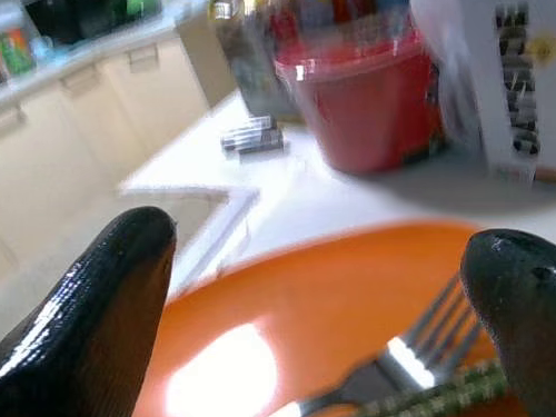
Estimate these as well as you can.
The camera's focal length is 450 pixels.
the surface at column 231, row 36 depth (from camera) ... 40.9 centimetres.
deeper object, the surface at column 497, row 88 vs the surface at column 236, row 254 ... The surface at column 236, row 254.
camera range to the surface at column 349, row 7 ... 37.0 centimetres.
